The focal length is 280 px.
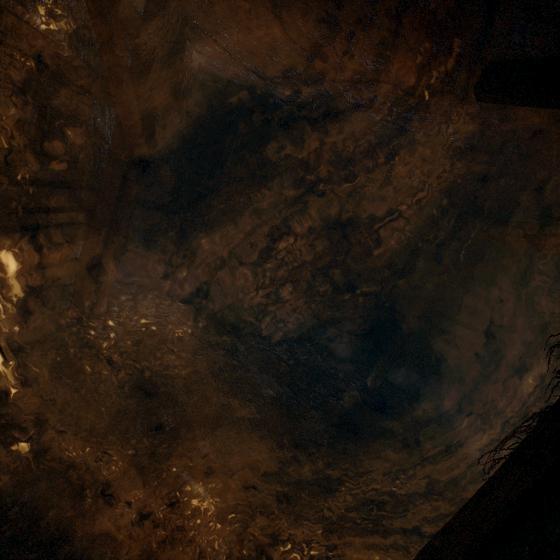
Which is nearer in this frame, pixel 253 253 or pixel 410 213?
pixel 410 213

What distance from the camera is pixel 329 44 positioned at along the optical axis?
2.78m

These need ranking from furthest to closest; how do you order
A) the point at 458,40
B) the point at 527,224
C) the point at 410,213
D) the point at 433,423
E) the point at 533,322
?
the point at 533,322
the point at 433,423
the point at 410,213
the point at 527,224
the point at 458,40

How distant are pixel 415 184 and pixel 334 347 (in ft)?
13.4

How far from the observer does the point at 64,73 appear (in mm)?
2613

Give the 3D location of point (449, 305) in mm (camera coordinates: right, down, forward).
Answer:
(3607, 550, 5965)

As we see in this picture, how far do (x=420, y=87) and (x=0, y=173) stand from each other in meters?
3.87

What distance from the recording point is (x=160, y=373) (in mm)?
3977

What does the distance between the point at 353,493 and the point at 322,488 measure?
435 mm

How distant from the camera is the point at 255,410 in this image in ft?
13.0

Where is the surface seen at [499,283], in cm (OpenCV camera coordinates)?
(456, 8, 583)

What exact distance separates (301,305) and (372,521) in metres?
3.93

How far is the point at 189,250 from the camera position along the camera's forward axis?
20.4 ft

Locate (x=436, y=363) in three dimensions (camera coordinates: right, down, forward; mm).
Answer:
(3556, 1903, 6375)

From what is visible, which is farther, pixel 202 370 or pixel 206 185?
pixel 206 185

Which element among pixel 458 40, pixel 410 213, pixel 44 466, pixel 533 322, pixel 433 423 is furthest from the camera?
pixel 533 322

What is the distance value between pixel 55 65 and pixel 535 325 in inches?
340

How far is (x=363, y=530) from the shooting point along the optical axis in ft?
10.6

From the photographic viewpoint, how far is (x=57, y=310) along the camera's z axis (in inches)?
151

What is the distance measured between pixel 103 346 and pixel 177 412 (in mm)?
1535

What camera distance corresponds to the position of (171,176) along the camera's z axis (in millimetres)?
5656

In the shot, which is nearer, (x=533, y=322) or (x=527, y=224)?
(x=527, y=224)

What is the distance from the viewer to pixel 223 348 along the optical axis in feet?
17.0
